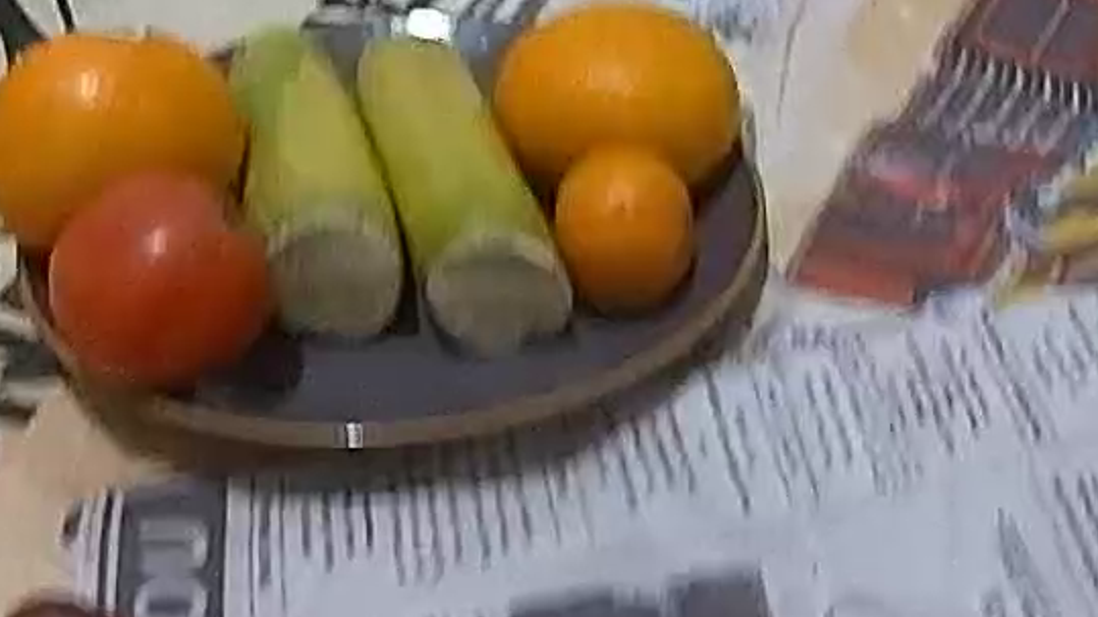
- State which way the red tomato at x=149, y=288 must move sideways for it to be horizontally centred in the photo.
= right
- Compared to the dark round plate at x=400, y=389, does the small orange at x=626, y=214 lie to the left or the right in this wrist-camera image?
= right
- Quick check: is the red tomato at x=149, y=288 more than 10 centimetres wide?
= no
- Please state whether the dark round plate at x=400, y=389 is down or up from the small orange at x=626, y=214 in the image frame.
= down
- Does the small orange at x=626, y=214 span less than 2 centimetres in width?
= no
